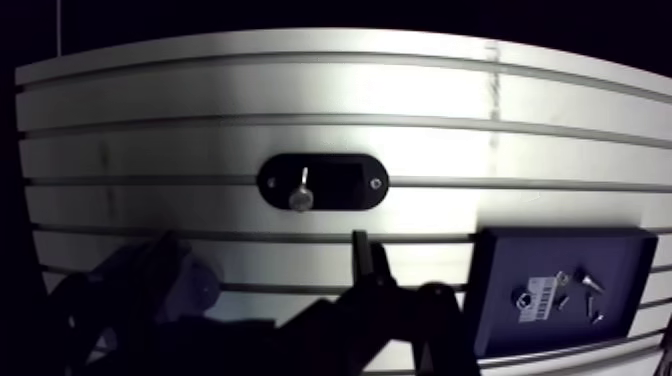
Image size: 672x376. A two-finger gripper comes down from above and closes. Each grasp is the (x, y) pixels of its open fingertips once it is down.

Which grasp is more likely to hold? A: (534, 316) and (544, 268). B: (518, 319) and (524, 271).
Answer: B

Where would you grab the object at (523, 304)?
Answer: [[502, 297], [537, 295]]

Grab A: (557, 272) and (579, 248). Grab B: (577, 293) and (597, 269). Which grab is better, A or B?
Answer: B

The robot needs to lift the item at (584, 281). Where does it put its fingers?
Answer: [[581, 295], [597, 267]]

